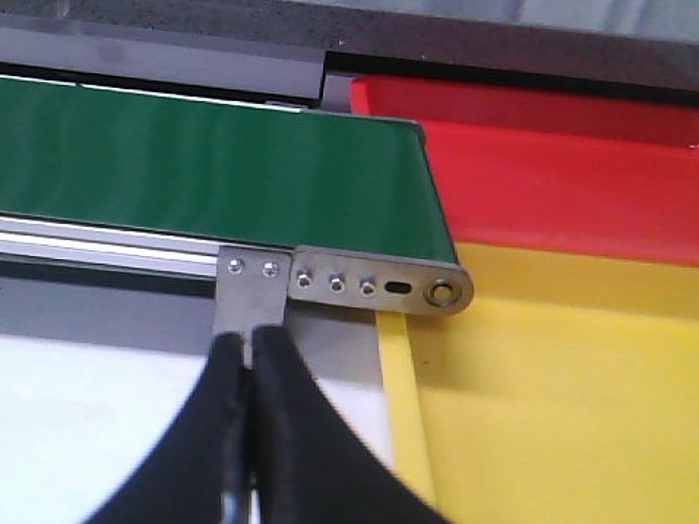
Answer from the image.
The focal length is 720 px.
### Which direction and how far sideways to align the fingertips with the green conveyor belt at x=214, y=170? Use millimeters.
21 mm to the left or so.

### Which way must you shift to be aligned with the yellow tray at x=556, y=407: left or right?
Right, no doubt.

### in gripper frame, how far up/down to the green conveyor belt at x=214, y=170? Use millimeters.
It's 52 mm down.

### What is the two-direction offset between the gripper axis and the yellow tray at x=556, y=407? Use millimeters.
It's 143 mm to the right and 145 mm down in the gripper's frame.

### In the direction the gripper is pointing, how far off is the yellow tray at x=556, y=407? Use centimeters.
Close to 18.7 cm.

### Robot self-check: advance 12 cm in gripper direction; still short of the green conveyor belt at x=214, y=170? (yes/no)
Yes.

